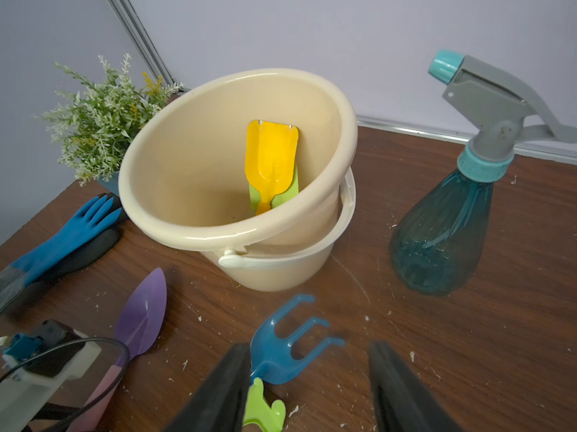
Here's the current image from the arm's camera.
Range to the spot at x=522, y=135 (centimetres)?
14.9 cm
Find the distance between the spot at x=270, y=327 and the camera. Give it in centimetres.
29.2 cm
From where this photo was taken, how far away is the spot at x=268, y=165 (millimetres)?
326 mm
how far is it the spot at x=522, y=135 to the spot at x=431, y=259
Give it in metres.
0.127 m
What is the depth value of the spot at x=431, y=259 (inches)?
9.4 in
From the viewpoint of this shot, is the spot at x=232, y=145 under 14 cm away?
no
